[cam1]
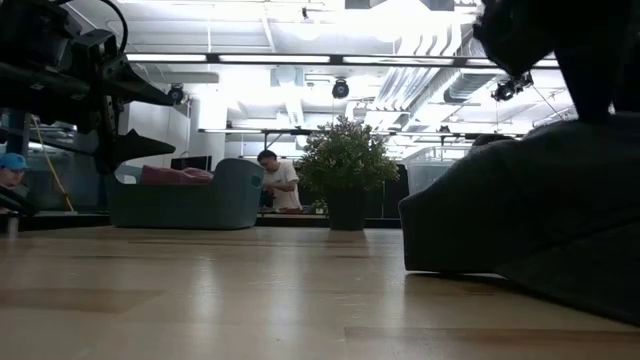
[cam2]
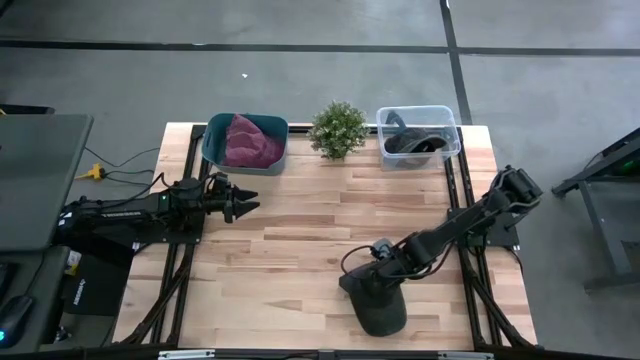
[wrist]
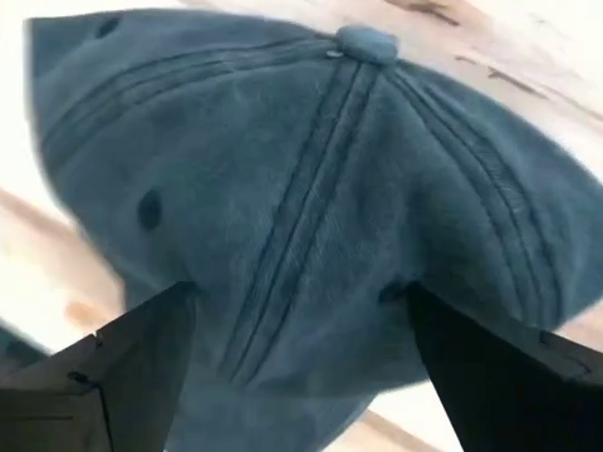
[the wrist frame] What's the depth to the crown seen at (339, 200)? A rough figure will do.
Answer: Estimated at 0.10 m.
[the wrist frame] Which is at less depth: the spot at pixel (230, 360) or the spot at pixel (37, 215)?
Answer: Looks like the spot at pixel (230, 360).
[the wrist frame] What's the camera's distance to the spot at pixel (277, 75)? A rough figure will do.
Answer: I'd estimate 0.10 m.
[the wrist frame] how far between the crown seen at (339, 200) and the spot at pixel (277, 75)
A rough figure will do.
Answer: 0.03 m or so.
